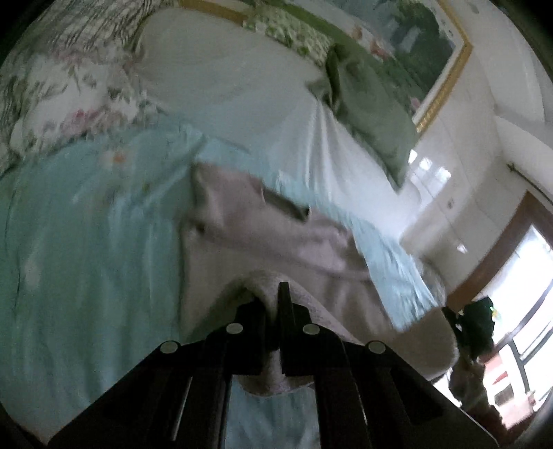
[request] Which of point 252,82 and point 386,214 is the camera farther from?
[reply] point 386,214
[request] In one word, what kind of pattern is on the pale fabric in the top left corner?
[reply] Floral
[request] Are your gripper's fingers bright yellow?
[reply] No, they're black.
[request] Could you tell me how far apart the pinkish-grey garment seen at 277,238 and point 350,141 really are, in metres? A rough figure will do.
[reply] 0.53 metres
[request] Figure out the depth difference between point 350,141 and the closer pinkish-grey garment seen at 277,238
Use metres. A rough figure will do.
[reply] 0.27 metres
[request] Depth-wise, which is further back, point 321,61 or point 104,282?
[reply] point 321,61
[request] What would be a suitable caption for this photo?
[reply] A robot's black gripper handles a garment spread over a pale teal sheet.
